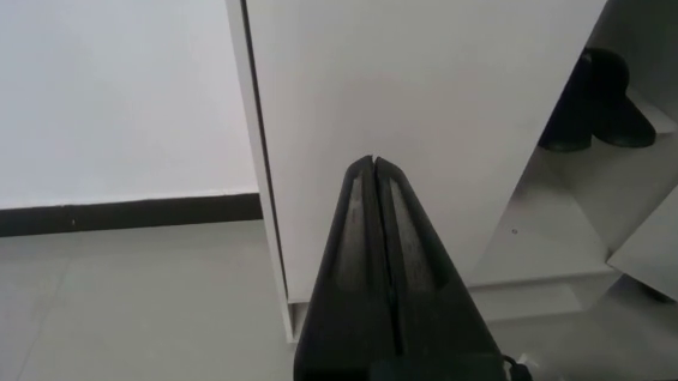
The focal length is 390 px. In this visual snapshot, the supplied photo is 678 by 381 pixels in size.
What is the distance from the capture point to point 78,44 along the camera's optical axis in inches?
20.14

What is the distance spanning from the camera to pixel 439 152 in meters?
0.335

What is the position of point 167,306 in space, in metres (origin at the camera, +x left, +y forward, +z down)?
(0.283, 0.652, 0.191)

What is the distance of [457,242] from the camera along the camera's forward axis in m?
0.439

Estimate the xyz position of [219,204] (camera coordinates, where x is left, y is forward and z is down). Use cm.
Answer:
(22.2, 73.2, 2.5)

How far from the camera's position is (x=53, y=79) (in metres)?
0.542

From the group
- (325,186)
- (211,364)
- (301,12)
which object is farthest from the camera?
(211,364)

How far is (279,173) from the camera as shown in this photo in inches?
12.75

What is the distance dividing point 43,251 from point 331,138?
0.686 meters

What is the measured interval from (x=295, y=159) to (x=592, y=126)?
0.342 meters

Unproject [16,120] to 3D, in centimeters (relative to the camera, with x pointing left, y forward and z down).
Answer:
(47.6, 58.1, -10.4)

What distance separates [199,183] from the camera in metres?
0.703

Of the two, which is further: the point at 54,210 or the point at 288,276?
the point at 54,210

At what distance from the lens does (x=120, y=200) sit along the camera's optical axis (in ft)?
2.321

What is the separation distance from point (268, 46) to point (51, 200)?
2.138ft

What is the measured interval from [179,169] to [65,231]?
0.271 meters

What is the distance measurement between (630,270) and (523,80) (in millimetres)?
405

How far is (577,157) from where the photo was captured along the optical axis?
0.636m

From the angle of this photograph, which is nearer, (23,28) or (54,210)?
(23,28)

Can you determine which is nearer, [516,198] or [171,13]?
[171,13]

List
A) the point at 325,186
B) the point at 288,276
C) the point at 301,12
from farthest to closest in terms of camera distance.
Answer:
1. the point at 288,276
2. the point at 325,186
3. the point at 301,12

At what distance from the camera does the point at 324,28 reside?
0.800 ft

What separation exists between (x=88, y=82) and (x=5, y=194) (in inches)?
11.76
